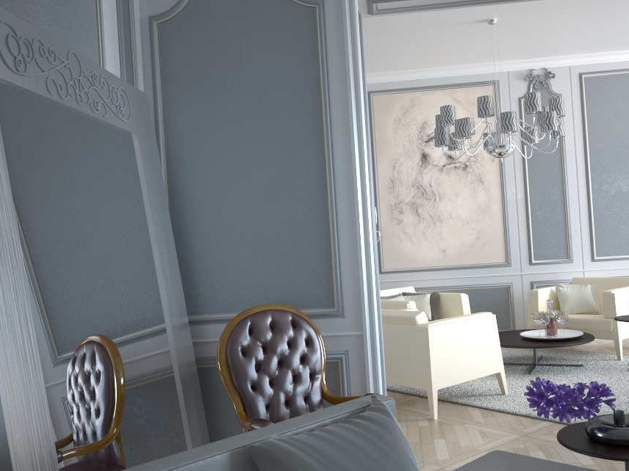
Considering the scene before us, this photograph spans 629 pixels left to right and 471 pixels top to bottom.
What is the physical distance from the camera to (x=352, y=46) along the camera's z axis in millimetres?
2948

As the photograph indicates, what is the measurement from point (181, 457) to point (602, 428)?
1391 millimetres

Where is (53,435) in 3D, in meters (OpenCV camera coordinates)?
(-0.68, 0.52, 1.71)

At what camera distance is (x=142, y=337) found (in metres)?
2.42

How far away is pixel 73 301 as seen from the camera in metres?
1.97

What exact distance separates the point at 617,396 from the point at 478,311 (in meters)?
2.42

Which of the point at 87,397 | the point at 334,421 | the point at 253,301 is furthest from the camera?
the point at 253,301

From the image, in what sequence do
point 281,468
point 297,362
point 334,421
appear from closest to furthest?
1. point 281,468
2. point 334,421
3. point 297,362

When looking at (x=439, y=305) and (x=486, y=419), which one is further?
(x=439, y=305)

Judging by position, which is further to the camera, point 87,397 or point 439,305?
point 439,305

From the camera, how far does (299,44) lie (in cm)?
296

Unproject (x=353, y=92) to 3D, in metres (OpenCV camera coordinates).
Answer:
(0.18, -0.64, 2.94)

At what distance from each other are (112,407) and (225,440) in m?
0.88

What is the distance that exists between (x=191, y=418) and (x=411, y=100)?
4.58m

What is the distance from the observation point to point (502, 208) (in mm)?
6399

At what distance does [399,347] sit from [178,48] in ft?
7.23

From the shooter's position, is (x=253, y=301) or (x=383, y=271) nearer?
(x=253, y=301)

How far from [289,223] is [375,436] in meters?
1.64

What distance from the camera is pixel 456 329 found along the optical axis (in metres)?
4.02

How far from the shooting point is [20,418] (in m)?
1.58

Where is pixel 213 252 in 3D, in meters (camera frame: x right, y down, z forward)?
(-0.46, 0.08, 3.00)

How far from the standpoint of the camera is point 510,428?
354 centimetres

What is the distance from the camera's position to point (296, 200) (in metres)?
2.96
